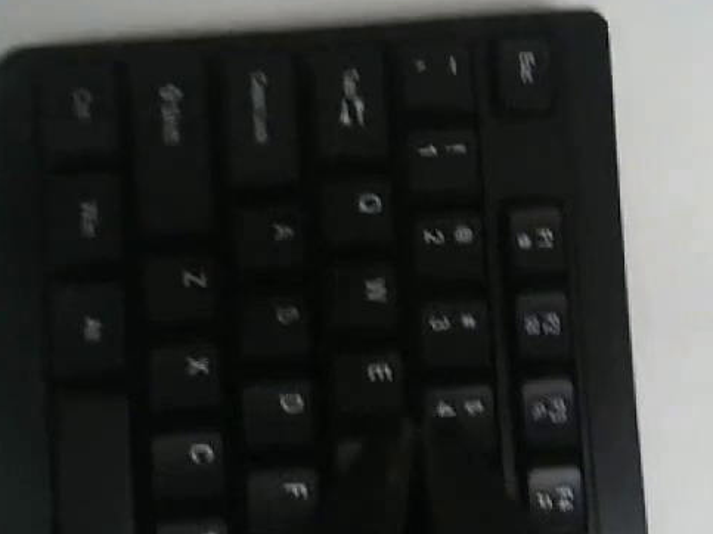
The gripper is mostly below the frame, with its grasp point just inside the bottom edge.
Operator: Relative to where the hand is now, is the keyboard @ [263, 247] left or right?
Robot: left
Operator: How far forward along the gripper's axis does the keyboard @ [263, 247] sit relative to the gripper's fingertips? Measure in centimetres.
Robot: around 4.7 centimetres
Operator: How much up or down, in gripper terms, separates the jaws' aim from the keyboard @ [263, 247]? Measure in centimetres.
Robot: up by 3.2 centimetres
